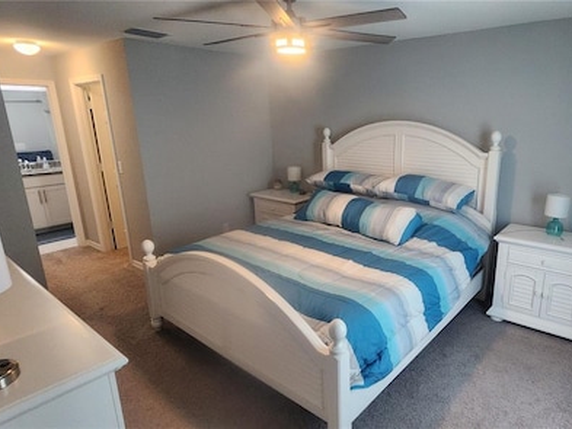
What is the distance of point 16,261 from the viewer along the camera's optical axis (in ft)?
11.0

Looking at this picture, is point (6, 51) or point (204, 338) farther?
point (6, 51)

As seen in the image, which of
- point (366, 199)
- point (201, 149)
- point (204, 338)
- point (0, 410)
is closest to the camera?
point (0, 410)

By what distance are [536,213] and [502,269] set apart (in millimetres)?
575

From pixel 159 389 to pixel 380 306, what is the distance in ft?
4.68

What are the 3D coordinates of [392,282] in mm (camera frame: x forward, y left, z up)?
(2012, -578, -368)

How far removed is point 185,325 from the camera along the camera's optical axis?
264 centimetres

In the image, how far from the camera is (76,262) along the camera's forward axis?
4.63 metres

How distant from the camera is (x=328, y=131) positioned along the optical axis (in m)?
3.84

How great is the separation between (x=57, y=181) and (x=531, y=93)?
5.89 metres

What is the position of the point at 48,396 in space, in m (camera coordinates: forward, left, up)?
(1.22, 0.65, -0.51)

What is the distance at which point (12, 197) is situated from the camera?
325 centimetres

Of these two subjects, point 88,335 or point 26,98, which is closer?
point 88,335

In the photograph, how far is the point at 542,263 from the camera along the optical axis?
2.39m

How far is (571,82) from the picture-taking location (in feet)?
7.87

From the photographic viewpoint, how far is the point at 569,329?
2344mm

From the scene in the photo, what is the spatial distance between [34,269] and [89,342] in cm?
240

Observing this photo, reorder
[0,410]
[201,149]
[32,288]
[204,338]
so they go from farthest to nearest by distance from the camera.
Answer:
[201,149]
[204,338]
[32,288]
[0,410]

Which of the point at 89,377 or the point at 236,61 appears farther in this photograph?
the point at 236,61

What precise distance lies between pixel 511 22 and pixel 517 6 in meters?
0.42

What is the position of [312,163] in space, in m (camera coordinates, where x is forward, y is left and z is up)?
(4.30, -0.32, 0.56)

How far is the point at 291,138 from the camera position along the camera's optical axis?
14.5 feet

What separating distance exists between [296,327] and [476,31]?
2619mm
